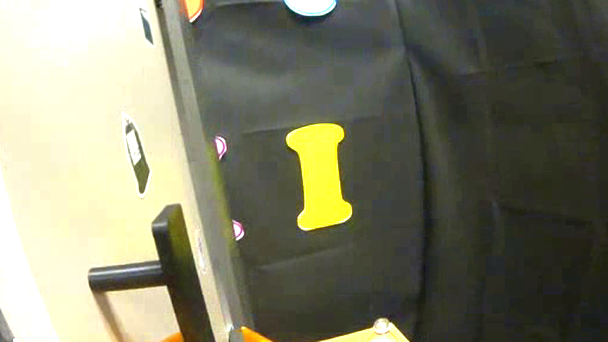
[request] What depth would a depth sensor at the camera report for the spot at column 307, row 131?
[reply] 0.883 meters
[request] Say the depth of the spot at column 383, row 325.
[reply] 0.581 meters
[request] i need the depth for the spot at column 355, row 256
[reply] 0.933 meters
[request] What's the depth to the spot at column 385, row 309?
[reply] 0.969 meters
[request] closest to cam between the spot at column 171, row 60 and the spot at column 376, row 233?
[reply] the spot at column 171, row 60
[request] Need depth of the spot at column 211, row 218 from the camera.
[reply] 0.341 meters
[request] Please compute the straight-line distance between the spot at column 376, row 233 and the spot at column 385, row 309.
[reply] 0.249 meters
